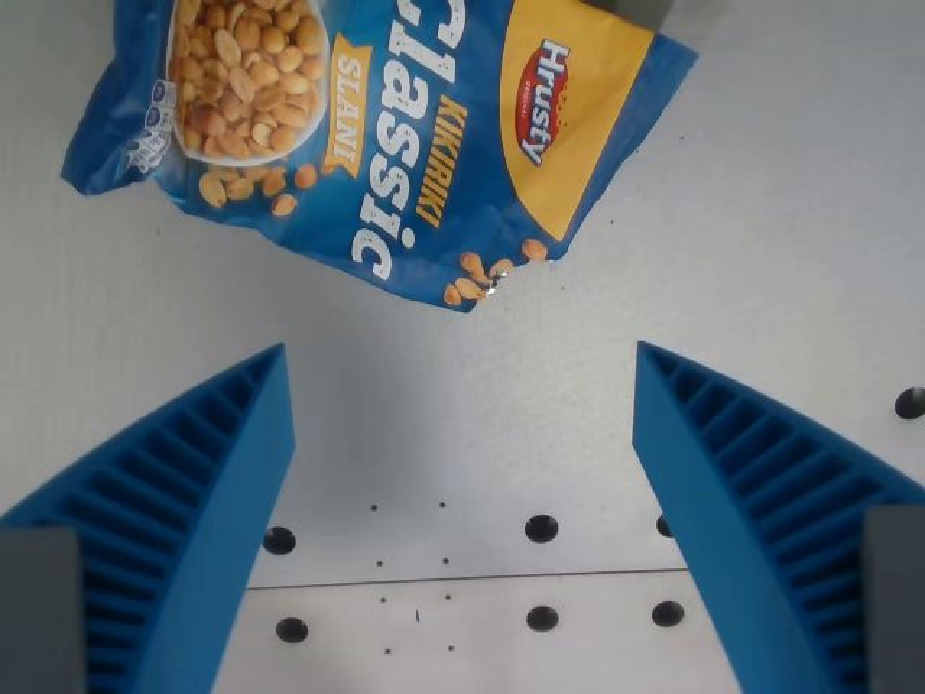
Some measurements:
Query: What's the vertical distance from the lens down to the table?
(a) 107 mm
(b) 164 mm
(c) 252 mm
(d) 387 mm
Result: (d) 387 mm
